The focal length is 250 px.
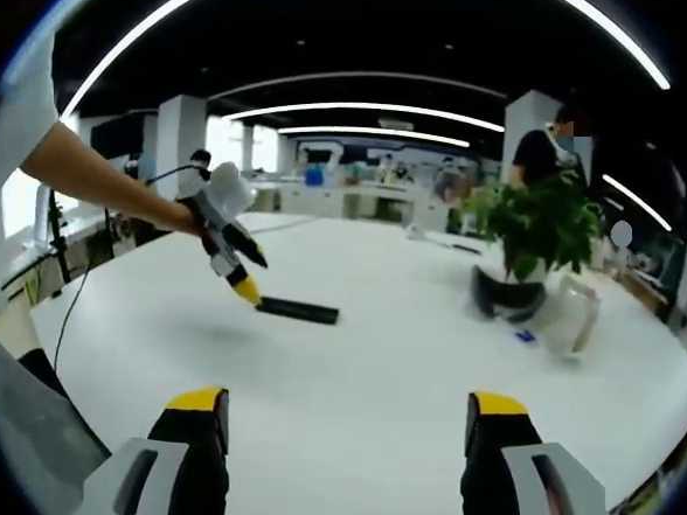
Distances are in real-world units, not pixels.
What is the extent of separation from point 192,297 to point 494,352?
568 millimetres

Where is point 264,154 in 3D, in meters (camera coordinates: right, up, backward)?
(-1.863, 2.466, -5.327)

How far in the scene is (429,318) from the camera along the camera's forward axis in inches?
16.53

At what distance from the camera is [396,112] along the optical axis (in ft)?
15.47

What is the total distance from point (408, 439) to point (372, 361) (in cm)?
12.9

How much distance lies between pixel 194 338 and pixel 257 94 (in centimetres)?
489.4

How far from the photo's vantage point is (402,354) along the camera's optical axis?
330 millimetres

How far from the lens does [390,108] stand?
4067 mm

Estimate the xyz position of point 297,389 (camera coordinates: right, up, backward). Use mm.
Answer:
(-55, -155, -260)

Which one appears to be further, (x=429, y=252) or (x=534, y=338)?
(x=429, y=252)

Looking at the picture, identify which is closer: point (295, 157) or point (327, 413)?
point (327, 413)

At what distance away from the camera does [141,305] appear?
0.37m

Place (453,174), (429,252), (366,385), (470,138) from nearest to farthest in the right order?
(366,385) < (429,252) < (453,174) < (470,138)

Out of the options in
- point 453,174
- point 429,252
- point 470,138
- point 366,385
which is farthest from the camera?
point 470,138

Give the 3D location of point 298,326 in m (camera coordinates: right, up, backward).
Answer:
(-0.072, -0.110, -0.382)

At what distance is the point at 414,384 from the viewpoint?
27.4 centimetres

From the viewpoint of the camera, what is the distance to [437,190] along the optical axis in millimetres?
2824

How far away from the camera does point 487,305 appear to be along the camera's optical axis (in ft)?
1.34

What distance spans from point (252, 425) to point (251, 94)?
5056mm

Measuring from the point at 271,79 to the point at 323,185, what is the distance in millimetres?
2011

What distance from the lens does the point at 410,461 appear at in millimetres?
172

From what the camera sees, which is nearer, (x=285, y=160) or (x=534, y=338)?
(x=534, y=338)

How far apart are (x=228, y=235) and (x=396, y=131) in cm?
545.9
